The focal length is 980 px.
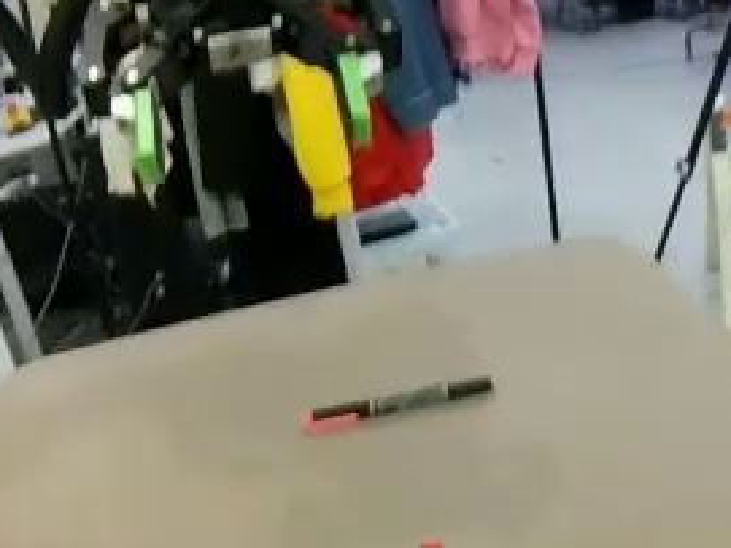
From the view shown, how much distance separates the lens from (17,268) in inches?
128.03

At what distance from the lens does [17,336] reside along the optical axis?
3.023 metres

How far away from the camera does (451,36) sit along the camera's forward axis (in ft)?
6.366

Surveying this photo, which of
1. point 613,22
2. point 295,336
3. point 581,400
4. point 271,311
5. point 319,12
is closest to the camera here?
point 319,12

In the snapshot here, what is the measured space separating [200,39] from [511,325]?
39.3cm

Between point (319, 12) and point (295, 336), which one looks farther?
point (295, 336)

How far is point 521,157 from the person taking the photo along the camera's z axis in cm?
402.0

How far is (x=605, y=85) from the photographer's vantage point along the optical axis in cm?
492.2

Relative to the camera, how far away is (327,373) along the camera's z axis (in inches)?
29.51

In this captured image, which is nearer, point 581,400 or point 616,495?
point 616,495

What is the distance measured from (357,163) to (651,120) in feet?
8.807

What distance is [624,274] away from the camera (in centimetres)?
81.1

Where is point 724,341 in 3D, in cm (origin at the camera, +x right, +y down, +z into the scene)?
(25.9, 4.6, 67.7)

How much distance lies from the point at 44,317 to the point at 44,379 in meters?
2.573

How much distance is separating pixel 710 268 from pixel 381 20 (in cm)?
259.8

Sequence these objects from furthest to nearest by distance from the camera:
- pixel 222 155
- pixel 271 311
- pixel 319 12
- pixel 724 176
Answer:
pixel 724 176 → pixel 222 155 → pixel 271 311 → pixel 319 12

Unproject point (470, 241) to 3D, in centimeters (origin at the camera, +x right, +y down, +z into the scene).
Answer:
(34.9, -11.0, 327.0)

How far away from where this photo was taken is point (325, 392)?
72.1 centimetres

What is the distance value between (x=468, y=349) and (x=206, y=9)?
37.1cm

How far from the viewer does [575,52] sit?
229.04 inches

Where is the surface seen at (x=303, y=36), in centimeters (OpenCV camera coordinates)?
(-3.1, -11.2, 45.5)

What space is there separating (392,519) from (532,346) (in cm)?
21.5

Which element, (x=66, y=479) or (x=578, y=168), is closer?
(x=66, y=479)
